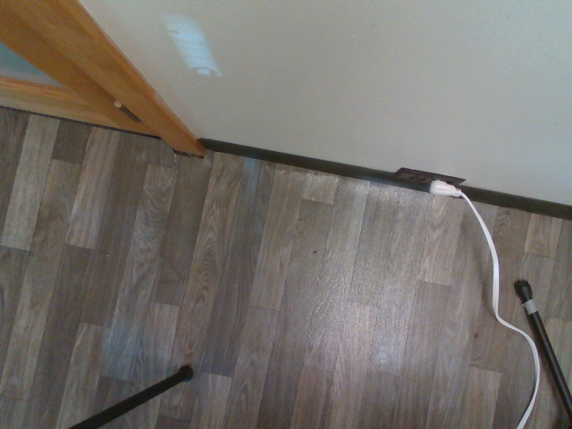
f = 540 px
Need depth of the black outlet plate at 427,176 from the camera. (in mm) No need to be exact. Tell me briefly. About 1112 millimeters from the camera.
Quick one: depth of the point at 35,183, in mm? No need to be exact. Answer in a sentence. I'd say 1254 millimeters.
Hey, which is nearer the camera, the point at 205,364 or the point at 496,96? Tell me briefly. Should be the point at 496,96.
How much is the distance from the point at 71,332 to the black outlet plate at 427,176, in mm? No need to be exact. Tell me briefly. Close to 858 millimeters.
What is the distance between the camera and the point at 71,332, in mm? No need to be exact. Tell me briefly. Maybe 1238 millimeters.
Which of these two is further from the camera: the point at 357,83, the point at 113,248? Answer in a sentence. The point at 113,248 lies farther out.
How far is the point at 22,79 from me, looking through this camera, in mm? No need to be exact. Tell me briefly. About 1026 millimeters.
